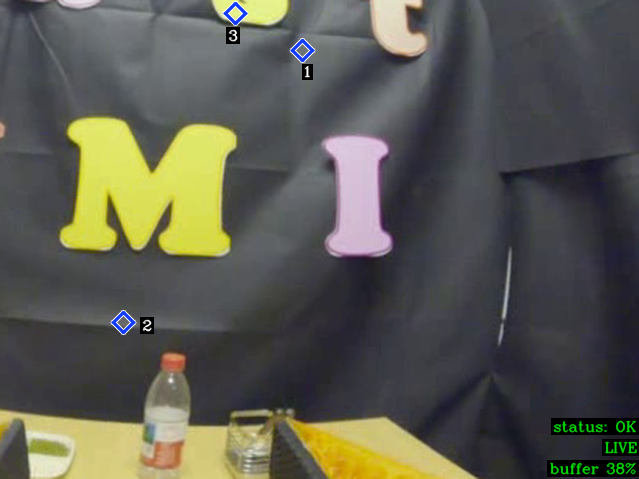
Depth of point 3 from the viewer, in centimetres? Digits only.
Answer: 107.2
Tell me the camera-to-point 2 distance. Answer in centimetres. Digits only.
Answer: 94.7
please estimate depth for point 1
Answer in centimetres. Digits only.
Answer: 113.8
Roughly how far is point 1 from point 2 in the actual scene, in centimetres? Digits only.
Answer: 82.8
